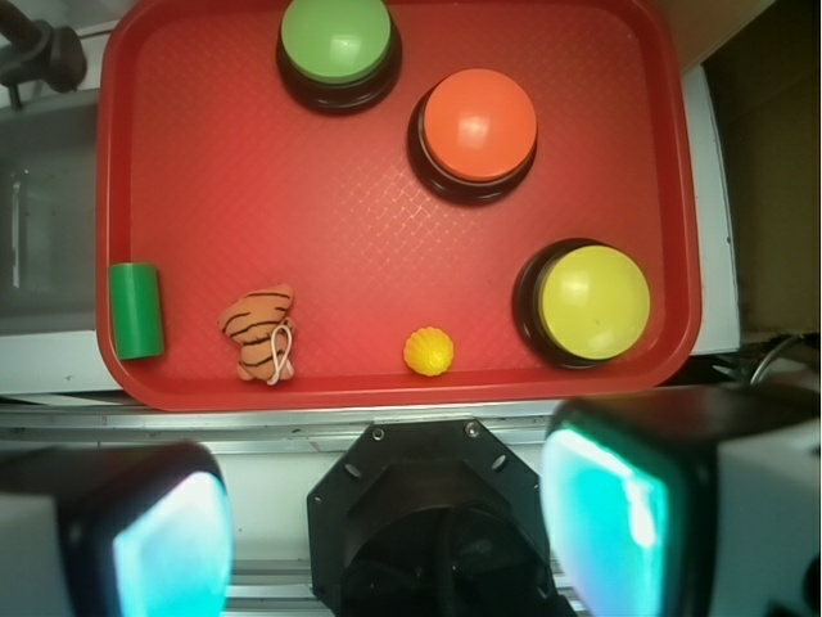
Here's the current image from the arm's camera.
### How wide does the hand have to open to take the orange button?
It measures about 7 centimeters.

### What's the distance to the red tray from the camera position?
That's 30 centimeters.

